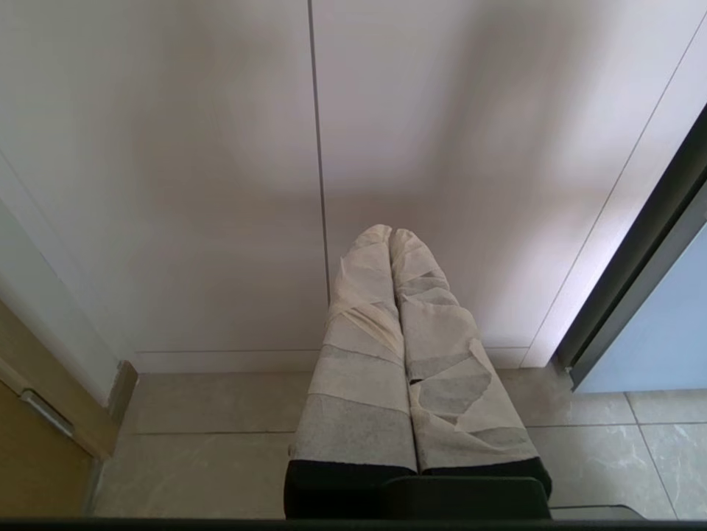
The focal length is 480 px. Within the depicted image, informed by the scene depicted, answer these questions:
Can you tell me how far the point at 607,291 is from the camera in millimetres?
984

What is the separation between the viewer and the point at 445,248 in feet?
2.828

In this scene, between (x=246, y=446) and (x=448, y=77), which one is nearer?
(x=448, y=77)

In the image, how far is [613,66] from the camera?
616 mm

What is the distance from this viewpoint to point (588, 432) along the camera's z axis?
1.114 m

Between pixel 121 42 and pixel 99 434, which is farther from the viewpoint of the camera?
pixel 99 434

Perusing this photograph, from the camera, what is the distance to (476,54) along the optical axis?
1.959 feet

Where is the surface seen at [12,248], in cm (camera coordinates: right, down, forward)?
(-52.8, -2.6, 74.0)

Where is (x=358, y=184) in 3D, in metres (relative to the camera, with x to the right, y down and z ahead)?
(0.007, -0.125, 0.748)

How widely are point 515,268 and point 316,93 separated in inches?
20.07

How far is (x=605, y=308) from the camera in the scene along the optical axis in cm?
99.1

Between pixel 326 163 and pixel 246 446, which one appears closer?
pixel 326 163

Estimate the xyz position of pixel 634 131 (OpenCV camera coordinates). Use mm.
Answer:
(397, -190, 692)

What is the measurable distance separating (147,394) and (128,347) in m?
0.147

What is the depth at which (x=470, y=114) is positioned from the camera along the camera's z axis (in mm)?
660

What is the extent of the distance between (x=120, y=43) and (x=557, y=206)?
2.192 feet

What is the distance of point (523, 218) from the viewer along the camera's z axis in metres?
0.815

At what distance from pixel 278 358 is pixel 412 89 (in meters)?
0.725

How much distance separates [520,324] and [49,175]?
36.43 inches

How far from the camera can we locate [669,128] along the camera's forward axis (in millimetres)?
690

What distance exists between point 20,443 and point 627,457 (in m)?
1.194
